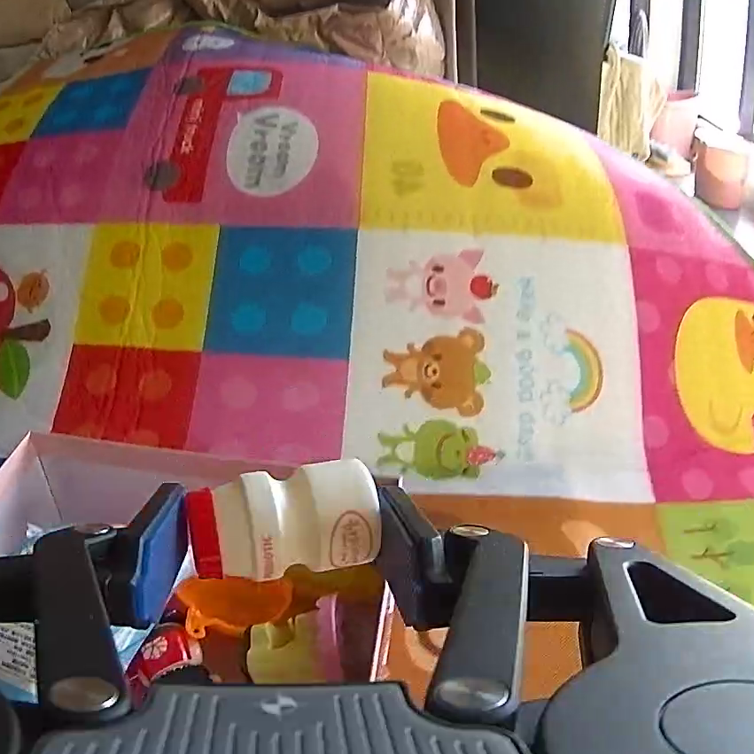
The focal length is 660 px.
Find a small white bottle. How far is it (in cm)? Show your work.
Position in the image: (257, 524)
Opposite edges: (189, 536), (379, 509)
Span in the image = sqrt((379 - 189)^2 + (536 - 509)^2) = 192 px
Actual span ≈ 3.6 cm
Distance from the camera = focal length * actual span / span in the image = 660 * 3.6 / 192 = 12.4 cm
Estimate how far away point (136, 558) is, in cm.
9.7
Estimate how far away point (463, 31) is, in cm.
71.5
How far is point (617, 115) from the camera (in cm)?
114.0
